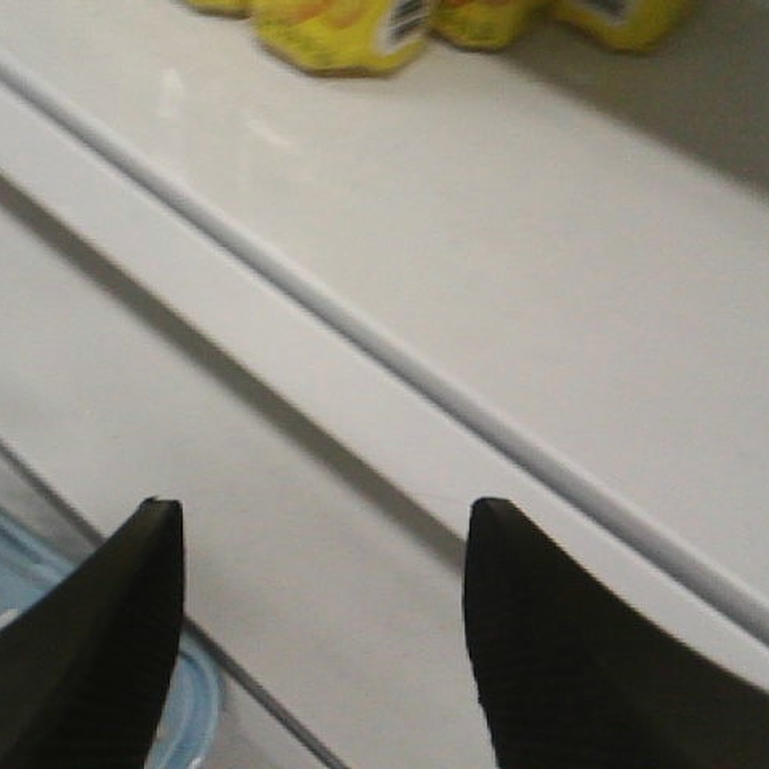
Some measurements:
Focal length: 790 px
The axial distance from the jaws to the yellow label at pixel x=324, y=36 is 215 millimetres.
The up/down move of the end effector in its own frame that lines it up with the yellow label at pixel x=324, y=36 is 77 millimetres up.
